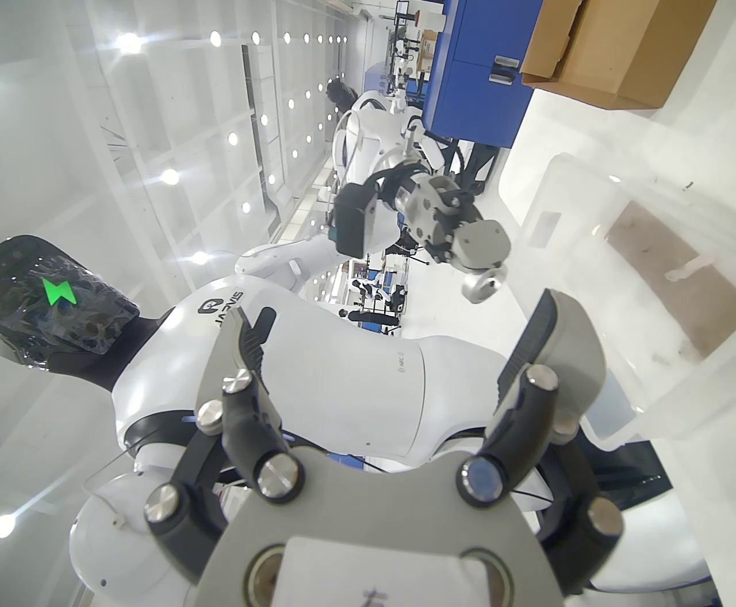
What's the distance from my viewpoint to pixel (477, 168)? 79.8 in.
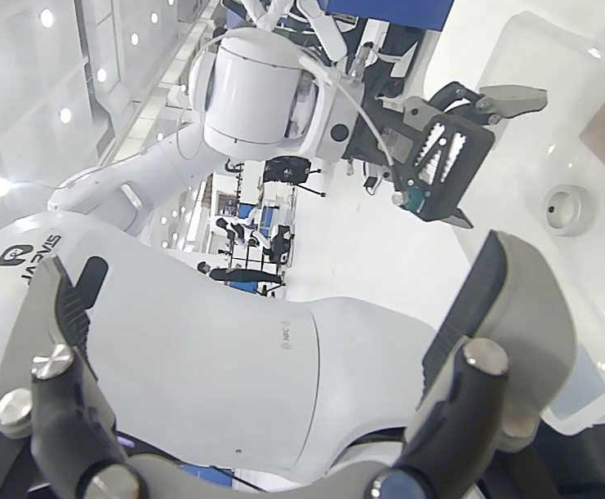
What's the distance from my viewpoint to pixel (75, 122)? 180.6 in.
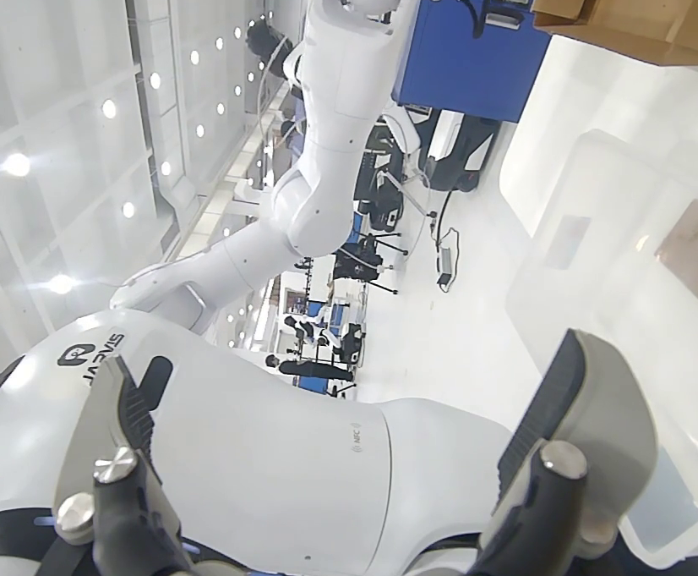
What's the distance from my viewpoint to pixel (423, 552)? 16.4 in.
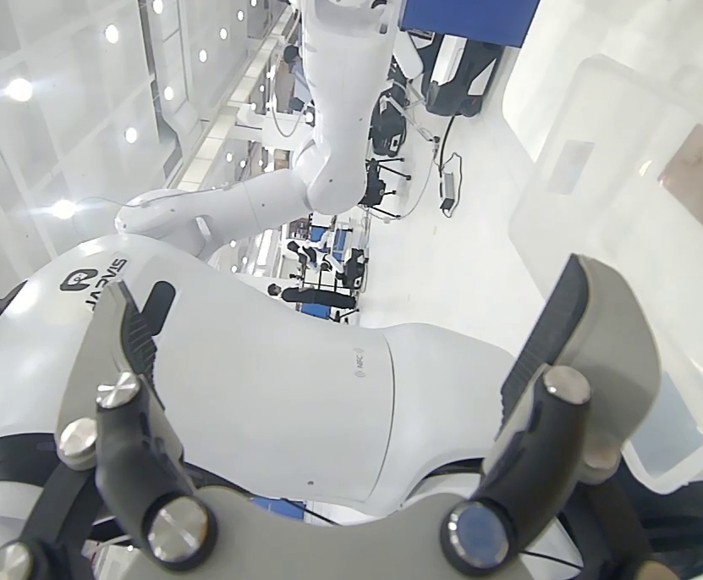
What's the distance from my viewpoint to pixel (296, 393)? 17.4 in.
